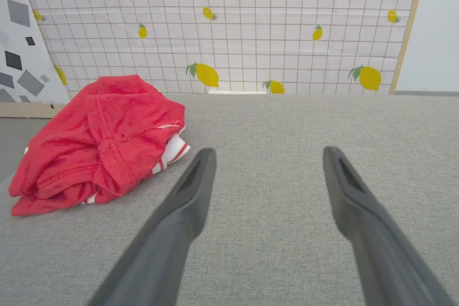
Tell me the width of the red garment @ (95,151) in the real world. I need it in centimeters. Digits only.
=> 17.5
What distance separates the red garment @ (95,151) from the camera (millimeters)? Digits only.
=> 276
